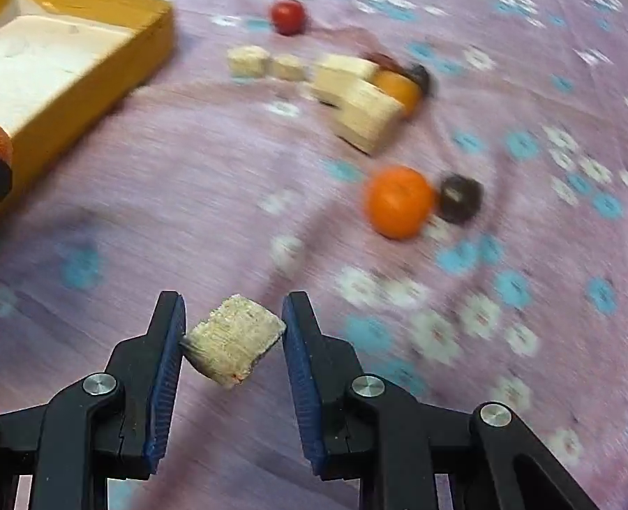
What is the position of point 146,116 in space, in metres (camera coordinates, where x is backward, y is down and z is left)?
(-0.255, -0.090, 0.108)

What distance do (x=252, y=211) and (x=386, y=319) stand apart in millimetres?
88

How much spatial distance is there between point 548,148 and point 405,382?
19.9 centimetres

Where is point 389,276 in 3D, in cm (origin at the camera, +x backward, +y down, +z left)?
(-20.7, 1.1, -3.7)

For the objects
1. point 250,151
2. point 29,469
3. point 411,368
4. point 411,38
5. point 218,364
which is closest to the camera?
point 29,469

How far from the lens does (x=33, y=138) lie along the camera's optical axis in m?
0.201

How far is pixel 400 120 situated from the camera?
26.5 centimetres

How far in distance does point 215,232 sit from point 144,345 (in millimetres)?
125

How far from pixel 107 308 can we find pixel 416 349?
143 millimetres

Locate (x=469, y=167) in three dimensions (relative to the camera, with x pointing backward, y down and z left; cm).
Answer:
(-24.7, -4.9, -9.7)

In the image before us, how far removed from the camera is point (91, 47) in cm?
29.5

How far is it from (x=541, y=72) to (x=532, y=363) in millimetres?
264

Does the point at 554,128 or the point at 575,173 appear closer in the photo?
the point at 575,173

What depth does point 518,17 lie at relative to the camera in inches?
14.93

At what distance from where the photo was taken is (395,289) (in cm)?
20.3

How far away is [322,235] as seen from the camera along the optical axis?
0.216 m

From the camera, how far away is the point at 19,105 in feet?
0.828

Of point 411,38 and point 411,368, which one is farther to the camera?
point 411,38

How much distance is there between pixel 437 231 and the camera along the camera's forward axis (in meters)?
0.222

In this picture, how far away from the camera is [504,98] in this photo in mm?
292

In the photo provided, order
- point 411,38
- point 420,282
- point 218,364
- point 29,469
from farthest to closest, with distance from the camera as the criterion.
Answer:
1. point 411,38
2. point 420,282
3. point 218,364
4. point 29,469

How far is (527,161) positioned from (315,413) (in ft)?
0.795

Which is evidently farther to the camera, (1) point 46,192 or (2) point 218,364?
(1) point 46,192
